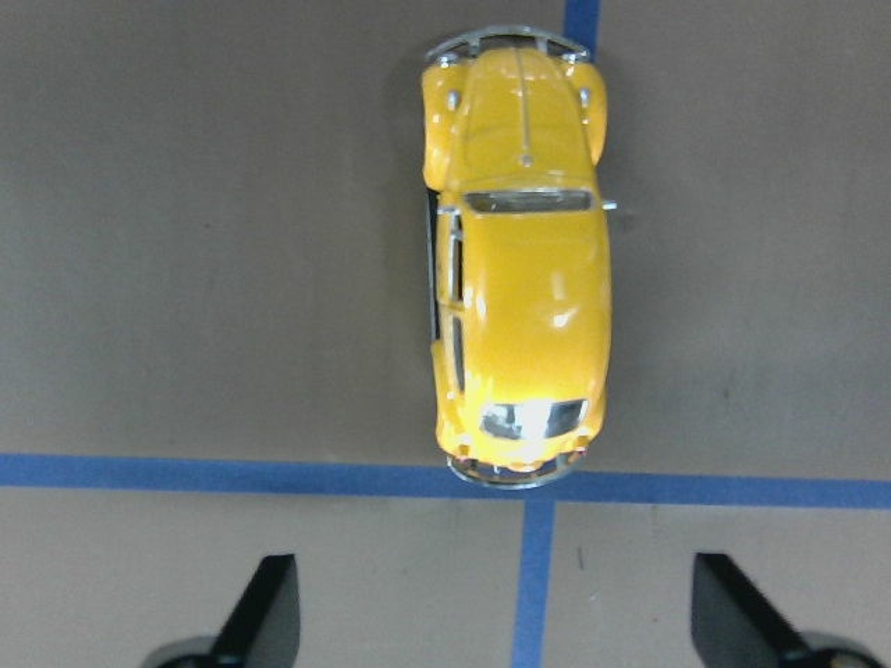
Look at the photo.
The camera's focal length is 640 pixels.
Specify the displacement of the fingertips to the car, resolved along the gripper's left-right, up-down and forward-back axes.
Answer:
0.2 inches right, 4.6 inches up and 0.3 inches forward to get there.
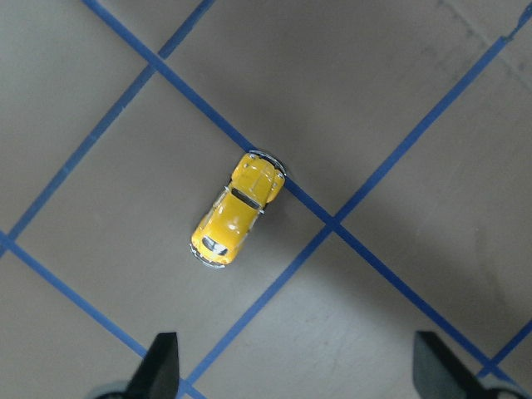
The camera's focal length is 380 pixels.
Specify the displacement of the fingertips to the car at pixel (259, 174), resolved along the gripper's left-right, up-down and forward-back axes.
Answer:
0.8 inches left, 2.4 inches up and 8.5 inches forward to get there.
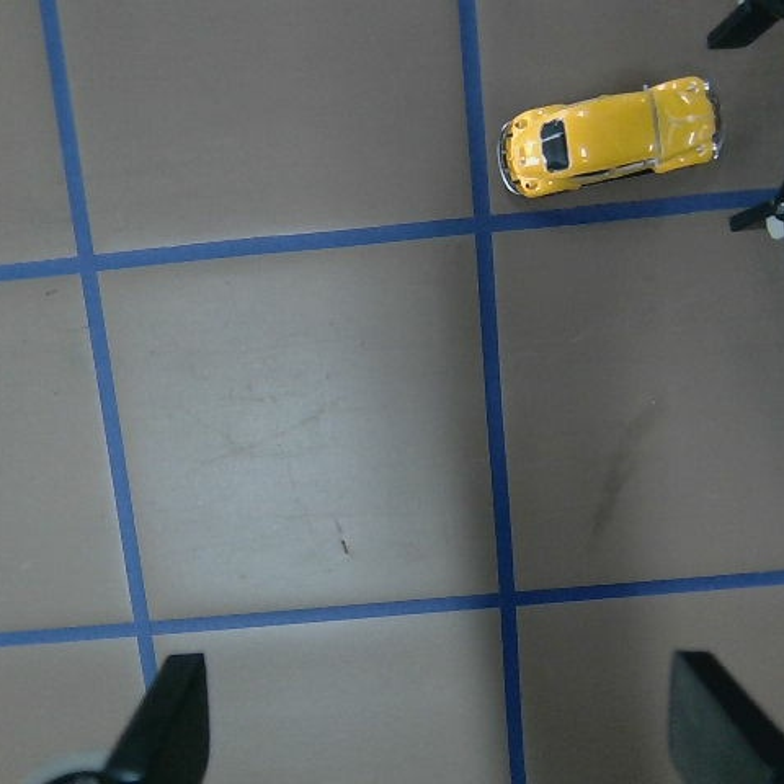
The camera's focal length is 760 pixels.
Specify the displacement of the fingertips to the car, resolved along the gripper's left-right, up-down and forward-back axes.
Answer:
5.4 inches right, 6.9 inches up and 10.6 inches forward to get there.
